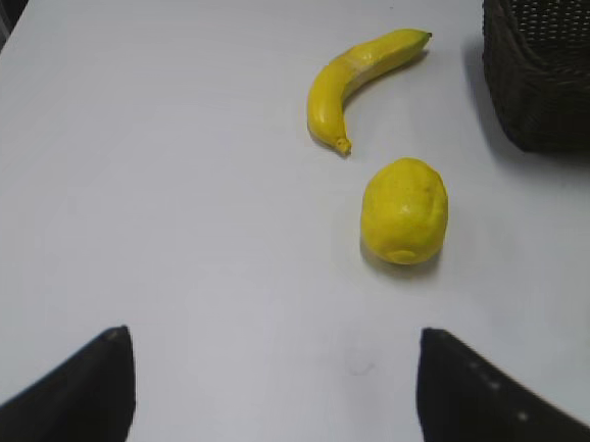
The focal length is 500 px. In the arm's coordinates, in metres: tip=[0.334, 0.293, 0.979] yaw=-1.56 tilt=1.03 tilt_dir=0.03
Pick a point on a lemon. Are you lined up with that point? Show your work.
Lemon: at (405, 211)
Spot straight below the gripper: below the image
Gap right in the image ≈ 0.089 m
Gap up in the image ≈ 0.178 m
Image right, in the arm's axes = (cos(yaw), sin(yaw)) = (cos(-1.56), sin(-1.56)) = (0.011, -1.000)
Image up, in the arm's axes = (-sin(yaw), cos(yaw)) = (1.000, 0.011)
Move = gap right · image right + gap up · image up = 0.089 · (0.011, -1.000) + 0.178 · (1.000, 0.011) = (0.179, -0.087) m
Target = tip + move = (0.334, 0.293) + (0.179, -0.087) = (0.513, 0.206) m
Distance to move = √(0.179² + (-0.087)²) = 0.199 m
Lined up (within 0.02 m)? 0.199 ≥ 0.02, so no
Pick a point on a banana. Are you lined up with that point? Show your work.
Banana: at (355, 83)
Spot straight below the gripper: below the image
Gap right in the image ≈ 0.077 m
Gap up in the image ≈ 0.364 m
Image right, in the arm's axes = (cos(yaw), sin(yaw)) = (cos(-1.56), sin(-1.56)) = (0.011, -1.000)
Image up, in the arm's axes = (-sin(yaw), cos(yaw)) = (1.000, 0.011)
Move = gap right · image right + gap up · image up = 0.077 · (0.011, -1.000) + 0.364 · (1.000, 0.011) = (0.365, -0.073) m
Target = tip + move = (0.334, 0.293) + (0.365, -0.073) = (0.699, 0.220) m
Distance to move = √(0.365² + (-0.073)²) = 0.372 m
Lined up (within 0.02 m)? 0.372 ≥ 0.02, so no
